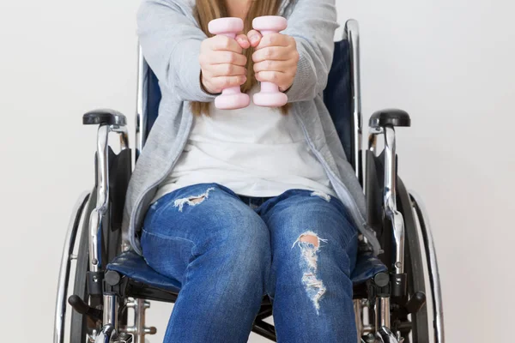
depth order the wheelchair backrest at (333, 97) vs the black seat cushion at (166, 284) - farther: the wheelchair backrest
closest between the pink dumbbell at (233, 92) and pixel (425, 97): the pink dumbbell at (233, 92)
pixel (75, 39) observed depth: 2.8 metres
pixel (482, 145) z-depth: 2.9 metres
depth reading for pixel (87, 93): 2.8 metres
the wheelchair backrest at (333, 97)–pixel (482, 145) distance: 0.6 metres
the black seat cushion at (166, 284) to the pink dumbbell at (233, 92) dist: 0.3 metres
